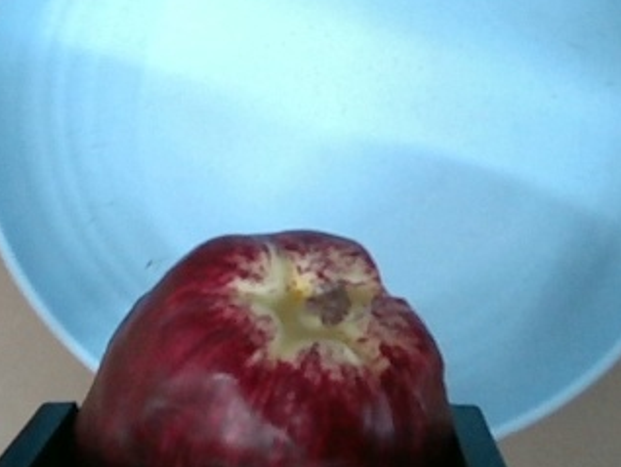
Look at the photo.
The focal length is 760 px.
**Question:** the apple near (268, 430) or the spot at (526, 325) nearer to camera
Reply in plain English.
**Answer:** Between the apple near (268, 430) and the spot at (526, 325), the one that comes first in depth is the apple near (268, 430).

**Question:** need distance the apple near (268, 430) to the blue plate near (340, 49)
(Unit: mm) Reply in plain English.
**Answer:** The real-world distance between the apple near (268, 430) and the blue plate near (340, 49) is approximately 124 mm.

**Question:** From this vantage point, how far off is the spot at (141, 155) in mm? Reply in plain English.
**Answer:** Seen from the camera, the spot at (141, 155) lies at a depth of 227 mm.

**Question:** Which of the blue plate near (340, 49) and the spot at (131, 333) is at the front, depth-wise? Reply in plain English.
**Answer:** Comparing the blue plate near (340, 49) with the spot at (131, 333), the nearer to the camera is the spot at (131, 333).

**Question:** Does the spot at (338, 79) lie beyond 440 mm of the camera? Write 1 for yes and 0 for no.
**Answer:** 0

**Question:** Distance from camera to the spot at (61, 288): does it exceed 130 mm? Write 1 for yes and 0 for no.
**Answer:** 1

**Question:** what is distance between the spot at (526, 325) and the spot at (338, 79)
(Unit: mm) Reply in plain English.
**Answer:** The distance separating the spot at (526, 325) and the spot at (338, 79) is roughly 94 mm.

